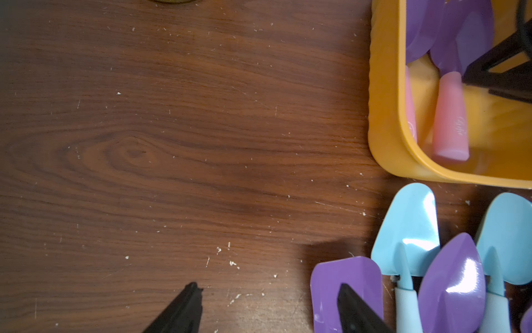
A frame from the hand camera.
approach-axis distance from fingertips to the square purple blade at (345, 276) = 5.3 cm
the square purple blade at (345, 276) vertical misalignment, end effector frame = 7.2 cm down
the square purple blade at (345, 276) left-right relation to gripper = right
